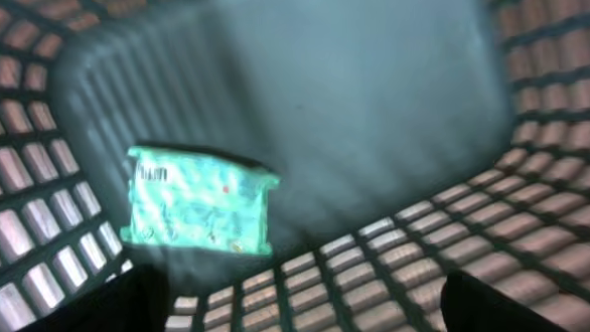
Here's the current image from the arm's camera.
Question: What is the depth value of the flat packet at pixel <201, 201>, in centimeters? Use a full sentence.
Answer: Along the camera's viewing axis, the flat packet at pixel <201, 201> is 25.9 cm out.

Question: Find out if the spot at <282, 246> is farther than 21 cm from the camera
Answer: yep

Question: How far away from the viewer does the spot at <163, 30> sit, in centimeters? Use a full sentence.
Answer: From where the picture was taken, the spot at <163, 30> is about 26.2 cm away.

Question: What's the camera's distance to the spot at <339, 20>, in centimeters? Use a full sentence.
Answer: The spot at <339, 20> sits 27.4 cm from the camera.

